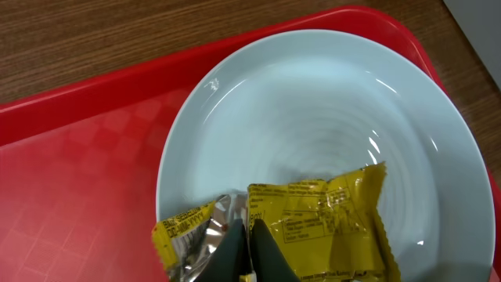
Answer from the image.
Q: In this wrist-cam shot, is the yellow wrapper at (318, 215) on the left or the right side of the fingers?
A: From what I can see, right.
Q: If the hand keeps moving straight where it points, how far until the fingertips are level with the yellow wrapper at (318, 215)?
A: I'd say 1.8 centimeters.
